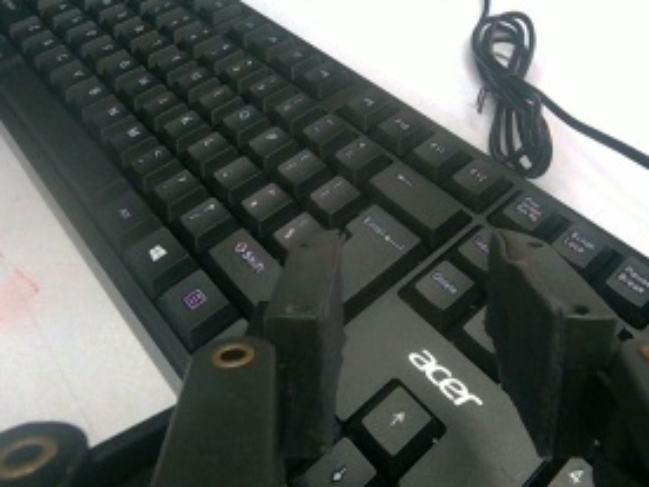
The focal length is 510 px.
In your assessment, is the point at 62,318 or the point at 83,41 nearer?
the point at 62,318

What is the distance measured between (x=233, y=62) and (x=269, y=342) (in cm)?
18.8

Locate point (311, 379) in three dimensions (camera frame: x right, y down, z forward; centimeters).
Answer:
(-0.2, 2.0, 7.6)

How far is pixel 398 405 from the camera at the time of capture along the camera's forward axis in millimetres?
131

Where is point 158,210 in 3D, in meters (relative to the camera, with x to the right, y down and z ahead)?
(-0.058, -0.012, 0.187)

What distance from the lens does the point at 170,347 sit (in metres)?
0.154

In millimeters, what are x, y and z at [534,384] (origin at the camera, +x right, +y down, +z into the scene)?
(33, 22, 77)

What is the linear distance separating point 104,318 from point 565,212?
15.8cm

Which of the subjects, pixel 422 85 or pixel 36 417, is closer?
pixel 36 417

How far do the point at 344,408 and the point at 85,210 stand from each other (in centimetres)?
11.9

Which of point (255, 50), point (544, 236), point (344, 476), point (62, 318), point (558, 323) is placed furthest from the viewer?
point (255, 50)

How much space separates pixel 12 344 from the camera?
17.8 cm

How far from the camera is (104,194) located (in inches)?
7.52

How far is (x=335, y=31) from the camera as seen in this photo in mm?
280

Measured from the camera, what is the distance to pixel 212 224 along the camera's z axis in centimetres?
17.4

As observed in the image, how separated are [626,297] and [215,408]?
0.125 metres

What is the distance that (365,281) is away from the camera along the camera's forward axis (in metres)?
0.153

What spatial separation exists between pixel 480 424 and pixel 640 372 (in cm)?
7.1

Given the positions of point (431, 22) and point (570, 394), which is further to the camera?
point (431, 22)

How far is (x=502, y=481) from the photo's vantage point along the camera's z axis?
119 mm

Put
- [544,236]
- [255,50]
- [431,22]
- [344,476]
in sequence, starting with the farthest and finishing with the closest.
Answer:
[431,22], [255,50], [544,236], [344,476]

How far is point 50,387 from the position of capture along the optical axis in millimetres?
166

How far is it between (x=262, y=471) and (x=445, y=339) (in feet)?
0.324
